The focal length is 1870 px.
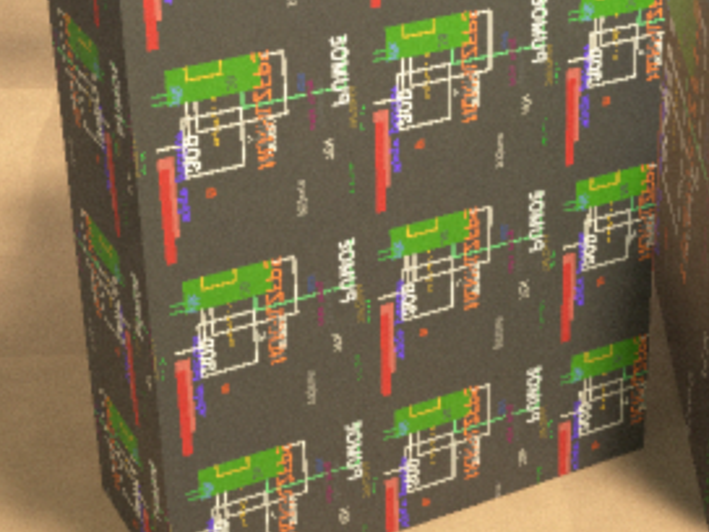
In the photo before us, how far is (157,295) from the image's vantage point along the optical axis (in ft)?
1.644

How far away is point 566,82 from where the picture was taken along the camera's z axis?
1.731 ft

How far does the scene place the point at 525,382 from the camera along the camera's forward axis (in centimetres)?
57.1

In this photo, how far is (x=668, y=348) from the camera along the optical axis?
660 millimetres

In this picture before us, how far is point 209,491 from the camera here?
1.763 ft

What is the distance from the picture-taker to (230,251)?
0.505 meters

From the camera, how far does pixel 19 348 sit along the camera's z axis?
0.678 m
